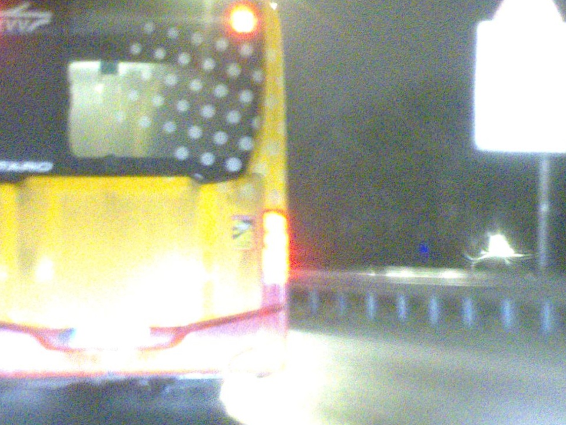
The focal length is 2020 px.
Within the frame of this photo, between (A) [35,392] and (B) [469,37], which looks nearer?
(A) [35,392]

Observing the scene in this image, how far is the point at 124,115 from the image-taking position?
13.5 metres

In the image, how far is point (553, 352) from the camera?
20.7 meters

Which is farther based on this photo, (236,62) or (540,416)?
(540,416)

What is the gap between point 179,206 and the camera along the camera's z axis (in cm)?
1349

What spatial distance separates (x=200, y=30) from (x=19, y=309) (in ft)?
7.19

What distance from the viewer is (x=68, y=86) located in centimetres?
1334

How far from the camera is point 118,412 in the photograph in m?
13.4

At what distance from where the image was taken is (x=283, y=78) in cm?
1356

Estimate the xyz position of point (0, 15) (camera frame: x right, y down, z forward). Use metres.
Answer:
(-1.84, -1.27, 13.30)

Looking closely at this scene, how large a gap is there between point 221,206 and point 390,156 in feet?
40.4

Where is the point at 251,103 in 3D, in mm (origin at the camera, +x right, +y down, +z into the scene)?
(-214, -725, 13568)

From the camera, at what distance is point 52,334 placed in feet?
43.8

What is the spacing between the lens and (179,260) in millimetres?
13458

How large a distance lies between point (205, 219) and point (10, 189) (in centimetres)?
129

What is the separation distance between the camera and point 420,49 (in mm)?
25425

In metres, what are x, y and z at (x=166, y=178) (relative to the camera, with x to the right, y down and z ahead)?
(-0.77, -0.23, 13.49)

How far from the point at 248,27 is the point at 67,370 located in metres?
2.56

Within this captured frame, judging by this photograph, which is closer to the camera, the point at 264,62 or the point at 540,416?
the point at 264,62

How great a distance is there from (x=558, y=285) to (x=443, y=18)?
196 inches

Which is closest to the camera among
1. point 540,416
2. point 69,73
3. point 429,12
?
point 69,73

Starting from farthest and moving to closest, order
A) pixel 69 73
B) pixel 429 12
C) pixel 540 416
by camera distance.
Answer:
pixel 429 12, pixel 540 416, pixel 69 73

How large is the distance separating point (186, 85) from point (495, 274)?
1269 cm
